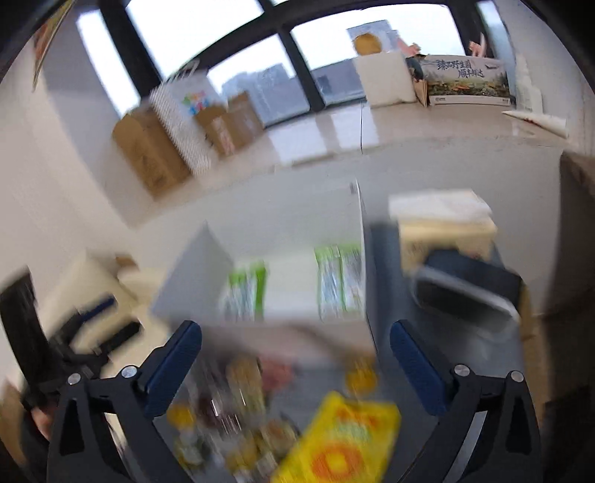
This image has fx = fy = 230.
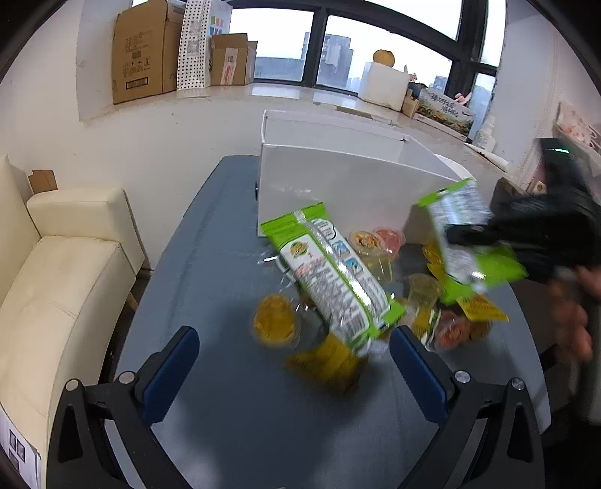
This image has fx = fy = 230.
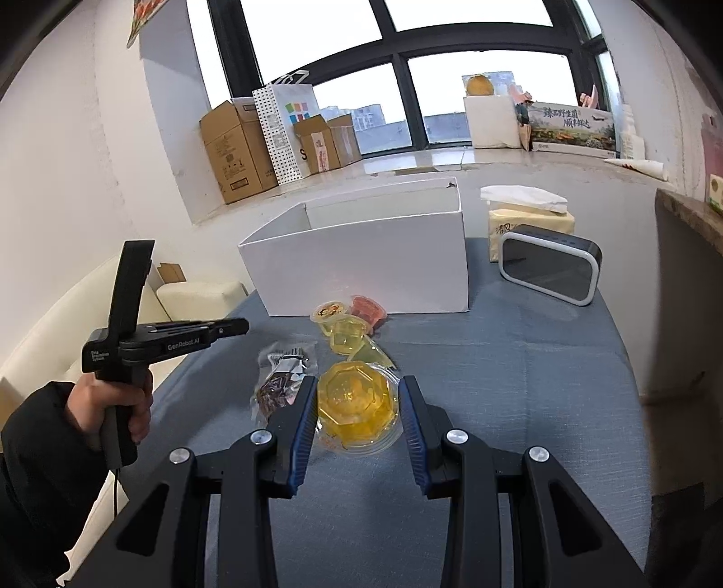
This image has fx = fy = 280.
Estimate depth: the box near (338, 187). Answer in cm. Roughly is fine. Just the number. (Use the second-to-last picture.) 24
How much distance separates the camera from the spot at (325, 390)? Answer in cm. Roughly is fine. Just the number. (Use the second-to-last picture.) 17
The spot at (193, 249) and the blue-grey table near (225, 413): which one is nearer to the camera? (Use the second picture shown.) blue-grey table near (225, 413)
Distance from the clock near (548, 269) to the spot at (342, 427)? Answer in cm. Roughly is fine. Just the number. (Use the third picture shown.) 30
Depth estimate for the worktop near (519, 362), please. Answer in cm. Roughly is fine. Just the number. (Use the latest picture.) 23
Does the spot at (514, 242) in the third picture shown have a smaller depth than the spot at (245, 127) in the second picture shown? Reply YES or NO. YES.
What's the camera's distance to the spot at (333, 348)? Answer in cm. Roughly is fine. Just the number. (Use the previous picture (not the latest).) 16
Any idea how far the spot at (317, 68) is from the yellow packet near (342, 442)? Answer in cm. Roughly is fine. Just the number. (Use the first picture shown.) 105
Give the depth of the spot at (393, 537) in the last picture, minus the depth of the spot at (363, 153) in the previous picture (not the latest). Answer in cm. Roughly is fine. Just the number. -27
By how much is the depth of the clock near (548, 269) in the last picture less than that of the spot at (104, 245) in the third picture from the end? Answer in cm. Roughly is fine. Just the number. 73
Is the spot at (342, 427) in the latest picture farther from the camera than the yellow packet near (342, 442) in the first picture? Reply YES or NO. NO.
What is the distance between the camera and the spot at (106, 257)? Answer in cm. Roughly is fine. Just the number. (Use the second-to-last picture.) 53
